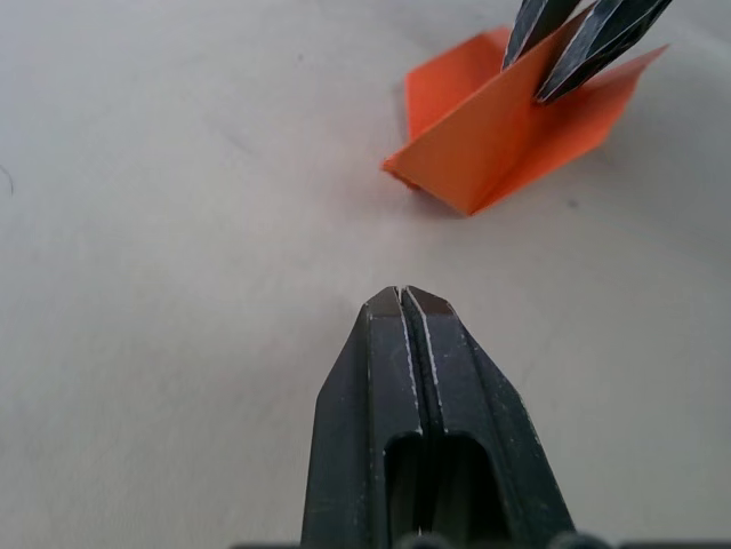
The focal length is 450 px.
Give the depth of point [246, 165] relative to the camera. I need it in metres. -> About 0.170 m.
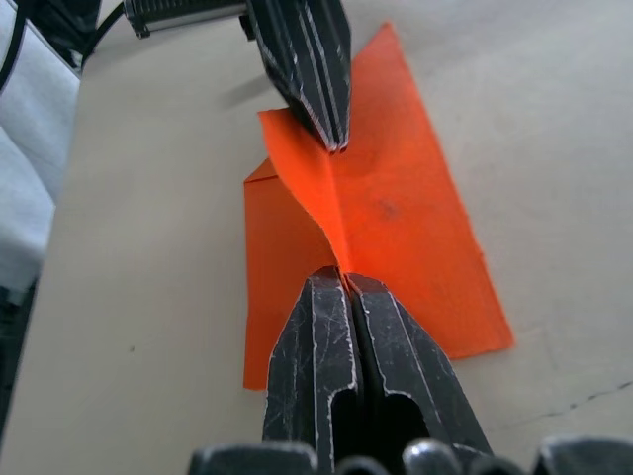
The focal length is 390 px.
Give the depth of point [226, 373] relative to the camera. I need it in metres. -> About 0.121 m.
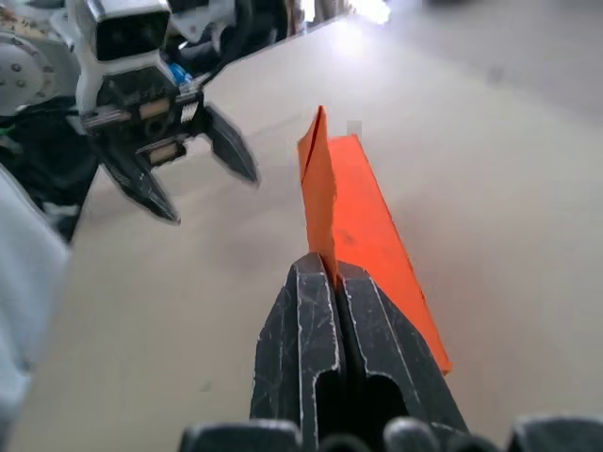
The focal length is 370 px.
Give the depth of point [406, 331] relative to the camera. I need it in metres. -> About 0.067 m.
